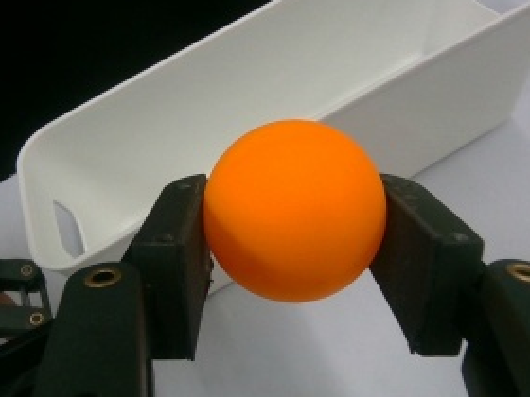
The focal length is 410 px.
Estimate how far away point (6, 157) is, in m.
1.045
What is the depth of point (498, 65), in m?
0.205
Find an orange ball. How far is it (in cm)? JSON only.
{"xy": [294, 210], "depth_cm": 8.5}
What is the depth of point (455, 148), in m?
0.253
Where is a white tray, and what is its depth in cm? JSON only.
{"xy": [144, 155], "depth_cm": 26.5}
